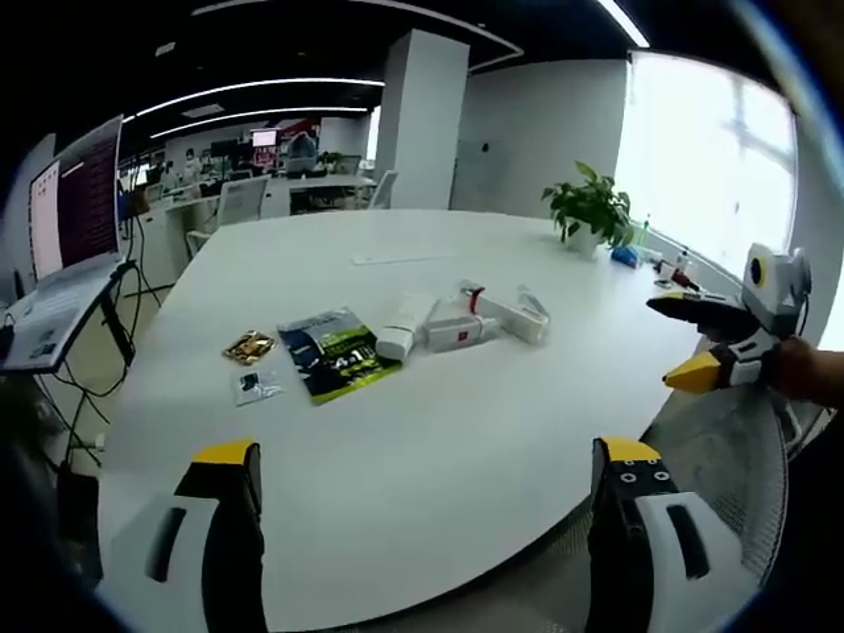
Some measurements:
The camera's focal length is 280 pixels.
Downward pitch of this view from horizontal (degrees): 32
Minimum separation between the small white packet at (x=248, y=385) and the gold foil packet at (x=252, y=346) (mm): 15
